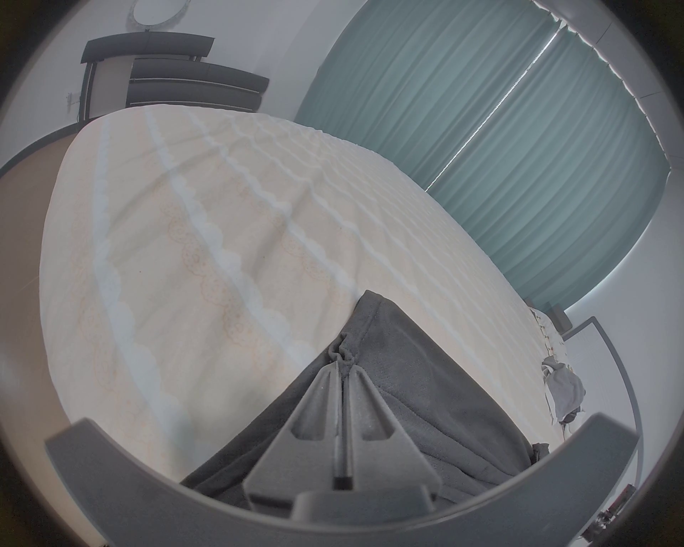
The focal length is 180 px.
the point at x=211, y=379 depth:
0.072 metres
range to the point at x=185, y=364:
0.069 metres
the point at x=383, y=232 depth estimate:
0.274 metres
the point at x=450, y=180-the point at x=368, y=177 closer to camera:
the point at x=368, y=177
range the point at x=368, y=177 to the point at x=450, y=180:
1.225 metres
more distant: the point at x=217, y=406 or the point at x=373, y=212:
the point at x=373, y=212
